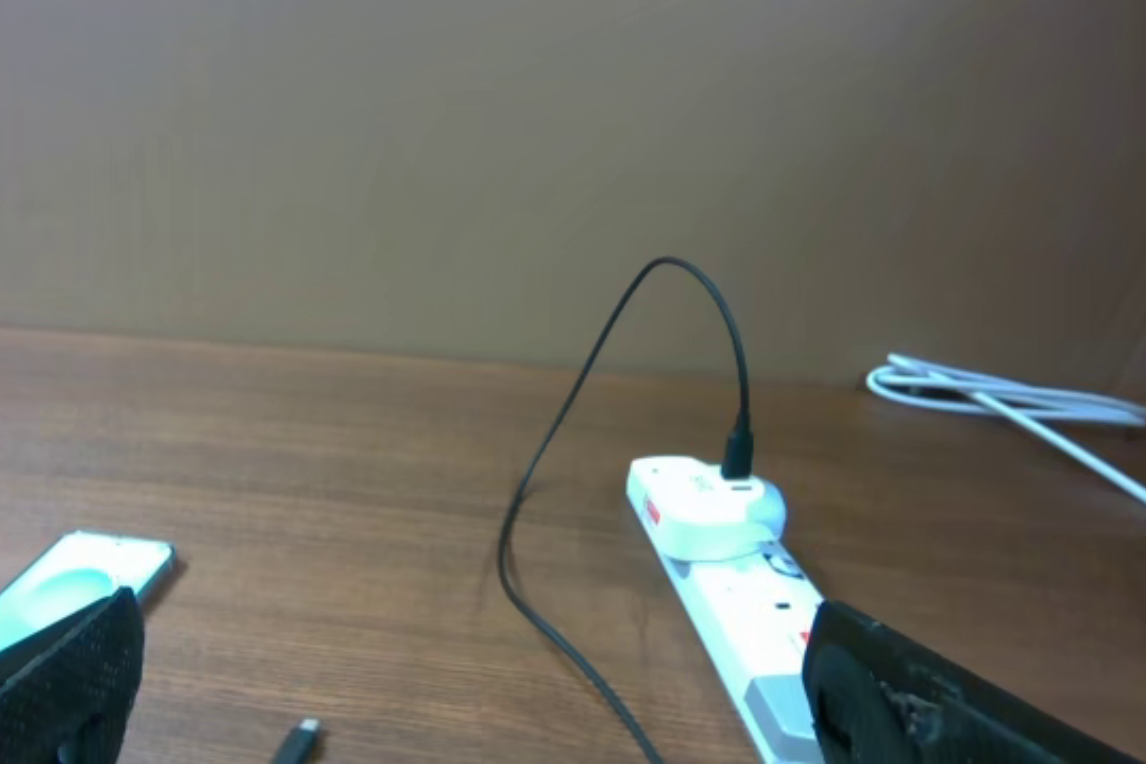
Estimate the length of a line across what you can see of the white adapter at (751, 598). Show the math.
Real size ≈ 6.4 cm
Edges: (696, 627), (802, 573)
Size in the image = √((802 − 696)² + (627 − 573)²) = 119 px
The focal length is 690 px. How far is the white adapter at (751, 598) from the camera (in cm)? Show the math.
Distance from the camera = focal length × real size / size in the image = 690 × 6.4 / 119 = 37.1 cm
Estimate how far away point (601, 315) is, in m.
0.629
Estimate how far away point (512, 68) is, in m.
0.545
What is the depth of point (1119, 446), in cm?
55.5
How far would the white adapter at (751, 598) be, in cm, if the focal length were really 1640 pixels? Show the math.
Distance from the camera = focal length × real size / size in the image = 1640 × 6.4 / 119 = 88.2 cm
